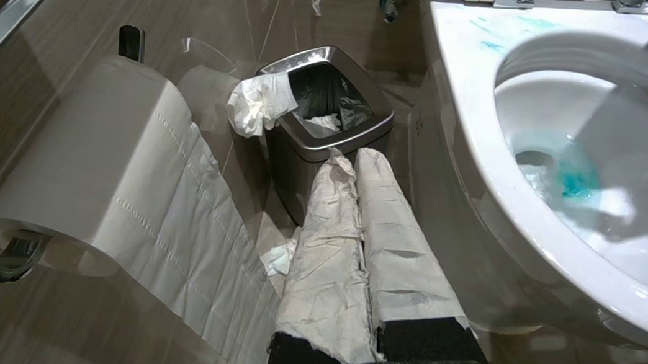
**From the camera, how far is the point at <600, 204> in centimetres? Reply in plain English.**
Seen from the camera, the point at <600, 204> lies at a depth of 58.1 centimetres.

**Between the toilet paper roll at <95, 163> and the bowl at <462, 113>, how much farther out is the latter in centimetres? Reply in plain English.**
Compared with the toilet paper roll at <95, 163>, the bowl at <462, 113> is farther from the lens by 29.0 centimetres.

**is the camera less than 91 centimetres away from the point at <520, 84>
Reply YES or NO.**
YES

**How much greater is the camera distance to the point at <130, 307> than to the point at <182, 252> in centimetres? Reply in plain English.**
Depth-wise, the point at <130, 307> exceeds the point at <182, 252> by 12.3 centimetres.

